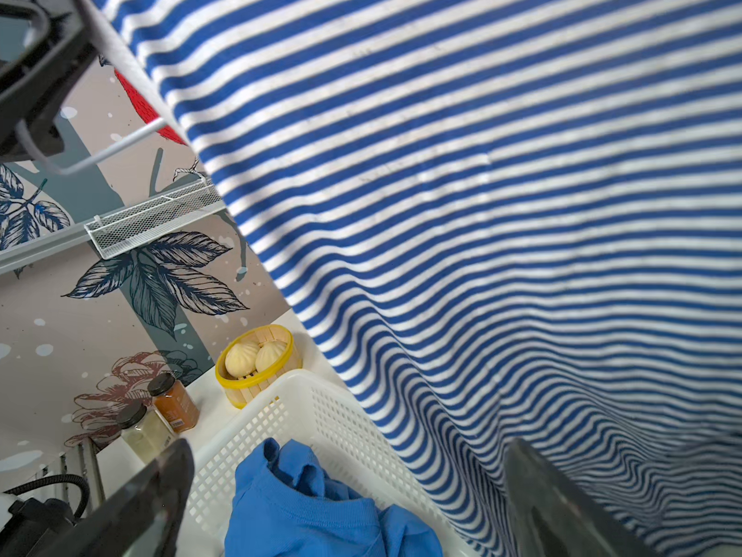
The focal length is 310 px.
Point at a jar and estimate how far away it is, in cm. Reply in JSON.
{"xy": [173, 401], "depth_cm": 57.1}
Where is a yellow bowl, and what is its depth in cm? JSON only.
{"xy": [240, 389], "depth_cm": 58.1}
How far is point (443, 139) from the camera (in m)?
0.13
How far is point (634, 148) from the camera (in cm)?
12.5
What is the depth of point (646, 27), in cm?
11.2
